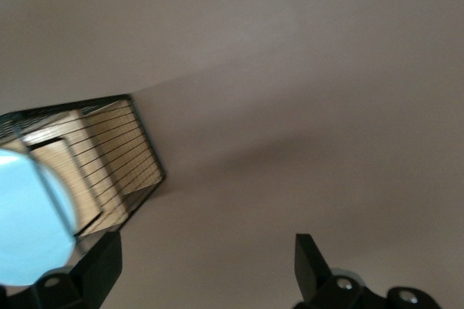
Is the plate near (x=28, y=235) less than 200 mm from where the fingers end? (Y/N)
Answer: N
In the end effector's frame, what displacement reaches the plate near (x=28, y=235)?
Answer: 235 mm to the left, 87 mm down, 189 mm forward
